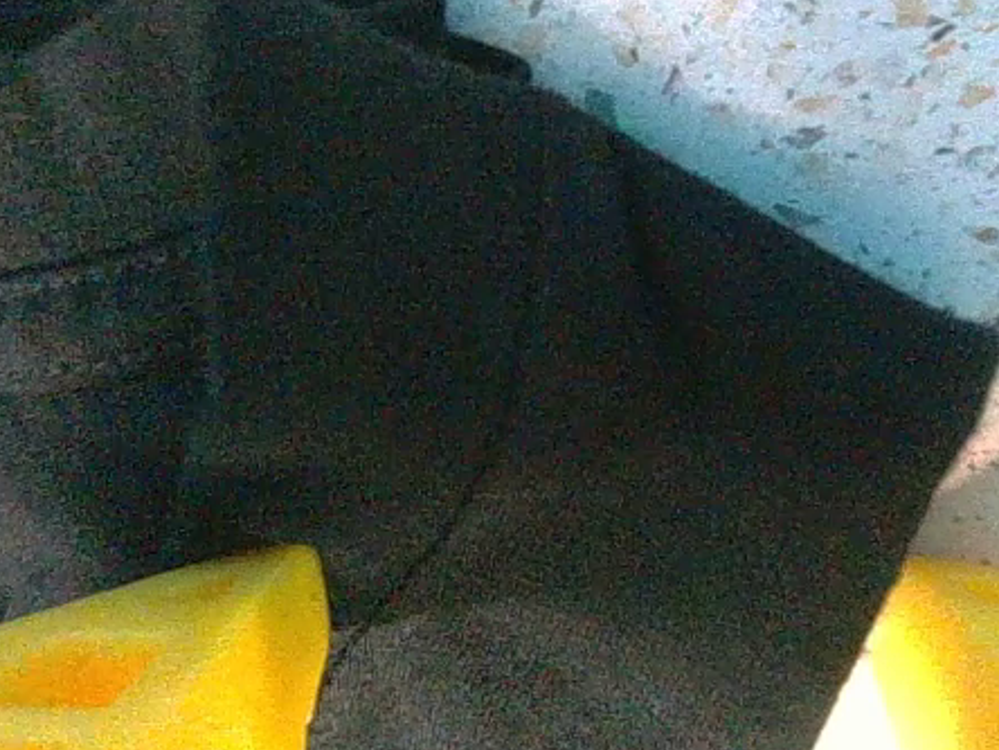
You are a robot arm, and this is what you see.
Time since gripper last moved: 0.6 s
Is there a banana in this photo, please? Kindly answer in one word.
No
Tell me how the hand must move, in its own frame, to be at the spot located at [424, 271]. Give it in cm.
left by 1.5, then up by 3.7, then back by 0.0
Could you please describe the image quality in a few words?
Grainy, with dark shadows
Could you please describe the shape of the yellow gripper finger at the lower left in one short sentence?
It is a wedge-like shape that ends in a blunt tip.
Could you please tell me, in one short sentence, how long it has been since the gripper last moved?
It has been 0.6 s since the gripper last moved.
